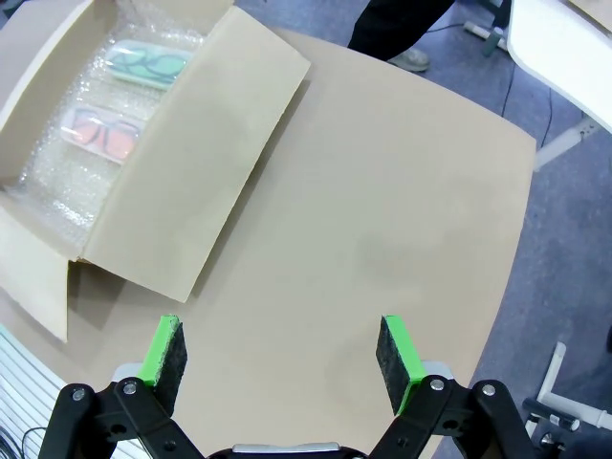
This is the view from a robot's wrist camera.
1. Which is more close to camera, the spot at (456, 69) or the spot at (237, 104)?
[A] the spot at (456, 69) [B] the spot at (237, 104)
B
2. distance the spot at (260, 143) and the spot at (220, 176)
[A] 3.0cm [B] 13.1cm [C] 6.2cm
C
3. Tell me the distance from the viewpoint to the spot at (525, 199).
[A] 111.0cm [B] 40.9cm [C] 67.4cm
B
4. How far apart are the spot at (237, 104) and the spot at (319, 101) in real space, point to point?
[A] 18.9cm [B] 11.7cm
B
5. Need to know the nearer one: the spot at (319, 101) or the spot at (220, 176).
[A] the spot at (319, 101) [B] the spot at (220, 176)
B
